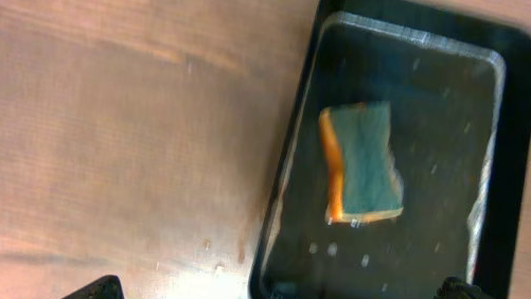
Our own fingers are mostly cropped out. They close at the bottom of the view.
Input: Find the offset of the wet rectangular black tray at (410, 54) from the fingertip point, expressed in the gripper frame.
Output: Go 11.7cm right, 3.2cm up and 25.4cm forward.
